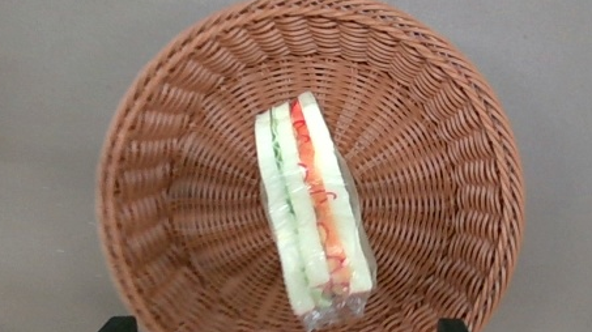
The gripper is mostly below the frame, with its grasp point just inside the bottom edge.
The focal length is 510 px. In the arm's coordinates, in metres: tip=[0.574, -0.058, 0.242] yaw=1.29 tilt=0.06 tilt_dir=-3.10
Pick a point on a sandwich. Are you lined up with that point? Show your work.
Sandwich: pixel (310, 209)
Spot straight below the gripper: (311, 230)
Error right in the image ≈ -0.002 m
Error up in the image ≈ 0.010 m
Image right, in the arm's axes = (cos(yaw), sin(yaw)) = (cos(1.29), sin(1.29)) = (0.277, 0.961)
Image up, in the arm's axes = (-sin(yaw), cos(yaw)) = (-0.961, 0.277)
Move = error right × image right + error up × image up = -0.002 × (0.277, 0.961) + 0.010 × (-0.961, 0.277) = (-0.010, 0.001) m
New position = tip + move = (0.574, -0.058) + (-0.010, 0.001) = (0.564, -0.057) m
Distance to move = √((-0.010)² + 0.001²) = 0.010 m
Lined up (within 0.02 m)? 0.010 < 0.02, so yes
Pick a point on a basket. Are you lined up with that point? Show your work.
Basket: pixel (430, 131)
Spot straight below the gripper: (311, 230)
Error right in the image ≈ 0.085 m
Error up in the image ≈ 0.053 m
Image right, in the arm's axes = (cos(yaw), sin(yaw)) = (cos(1.29), sin(1.29)) = (0.277, 0.961)
Image up, in the arm's axes = (-sin(yaw), cos(yaw)) = (-0.961, 0.277)
Move = error right × image right + error up × image up = 0.085 × (0.277, 0.961) + 0.053 × (-0.961, 0.277) = (-0.027, 0.096) m
New position = tip + move = (0.574, -0.058) + (-0.027, 0.096) = (0.547, 0.038) m
Distance to move = √((-0.027)² + 0.096²) = 0.100 m
Lined up (within 0.02 m)? 0.100 ≥ 0.02, so no
